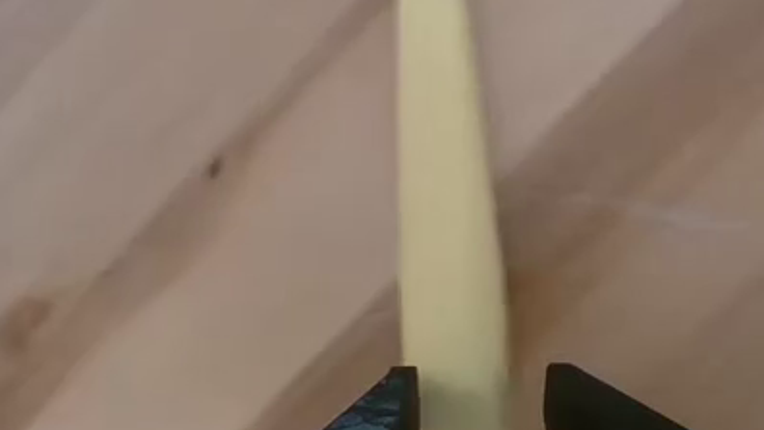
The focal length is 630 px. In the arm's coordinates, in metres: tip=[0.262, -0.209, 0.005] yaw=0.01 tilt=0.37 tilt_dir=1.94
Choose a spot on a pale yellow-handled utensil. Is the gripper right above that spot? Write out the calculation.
Pale yellow-handled utensil: at (456, 326)
Going straight down, the gripper lands at: (480, 386)
Gap right in the image: about -0.005 m
Gap up in the image: about 0.011 m
Image right, in the arm's axes = (cos(yaw), sin(yaw)) = (cos(0.01), sin(0.01)) = (1.000, 0.010)
Image up, in the arm's axes = (-sin(yaw), cos(yaw)) = (-0.010, 1.000)
Move = gap right * image right + gap up * image up = -0.005 * (1.000, 0.010) + 0.011 * (-0.010, 1.000) = (-0.005, 0.011) m
Target = tip + move = (0.262, -0.209) + (-0.005, 0.011) = (0.257, -0.198) m
Distance to move = sqrt((-0.005)^2 + 0.011^2) = 0.012 m
Lined up (within 0.02 m)? 0.012 < 0.02, so yes
